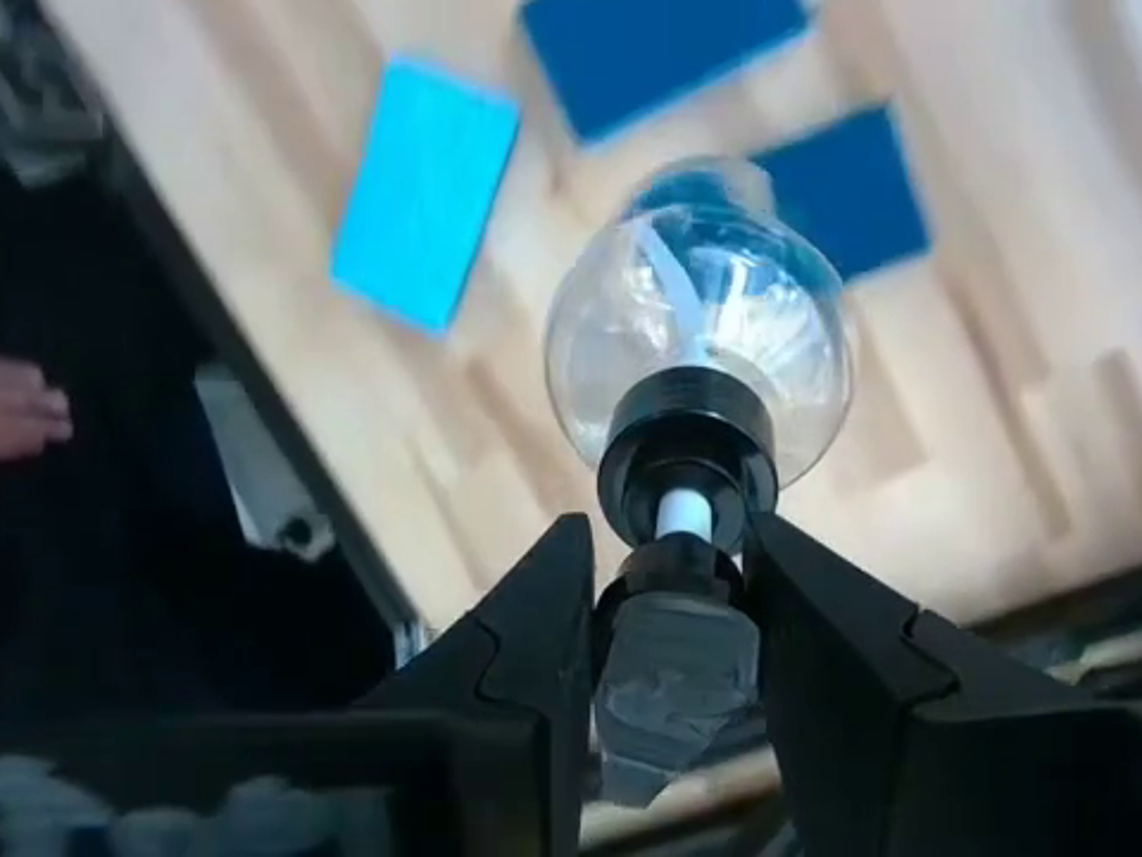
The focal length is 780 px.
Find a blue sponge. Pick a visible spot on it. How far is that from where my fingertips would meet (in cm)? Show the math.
Where the fingertips would meet: pixel (686, 557), depth ≈ 10.9 cm
Blue sponge: pixel (441, 122), depth ≈ 34.5 cm
Forward = object depth - fingertip depth = 34.5 - 10.9 = 23.6 cm
Right of the fingertips ≈ -8.7 cm
Down from the fingertips ≈ -15.4 cm
Distance = √(forward² + right² + down²) = √(23.6² + (-8.7)² + (-15.4)²) = 29.5 cm
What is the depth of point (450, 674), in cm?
6.3
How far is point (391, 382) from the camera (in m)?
0.39
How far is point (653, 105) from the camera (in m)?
0.32
